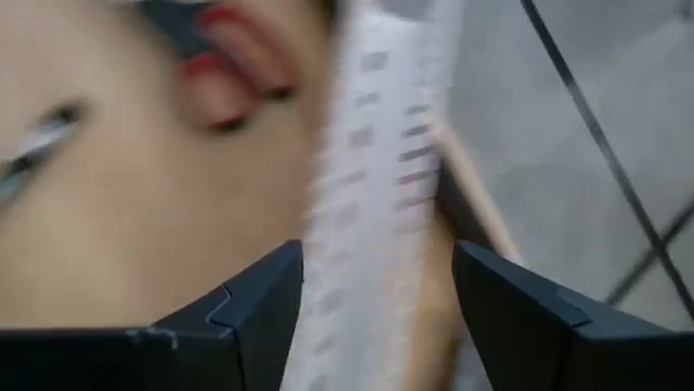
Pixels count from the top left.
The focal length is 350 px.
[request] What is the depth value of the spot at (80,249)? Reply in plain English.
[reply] Approximately 18.0 centimetres.
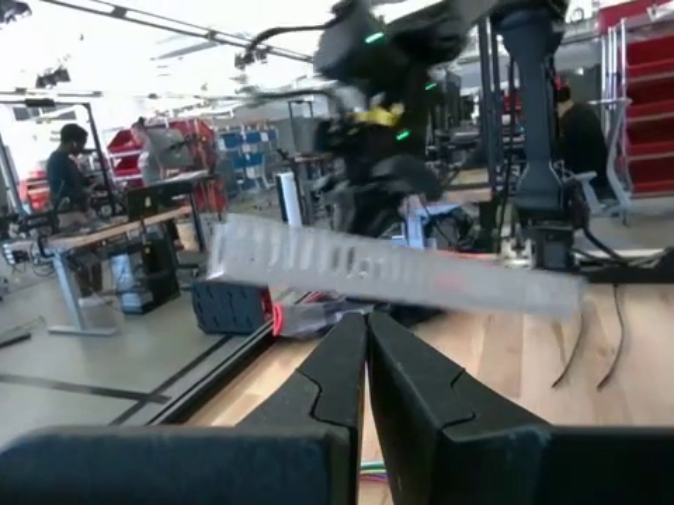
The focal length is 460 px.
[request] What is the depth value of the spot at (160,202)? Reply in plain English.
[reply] Approximately 395.5 centimetres.
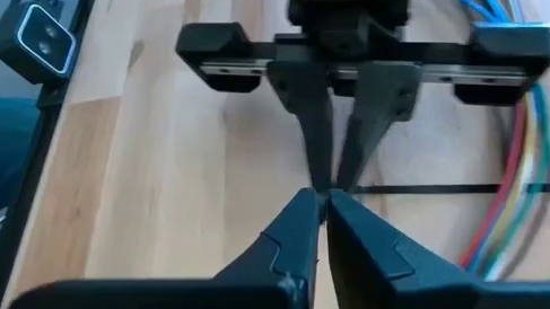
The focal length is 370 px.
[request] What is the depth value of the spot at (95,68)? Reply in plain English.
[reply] Approximately 31.2 centimetres.
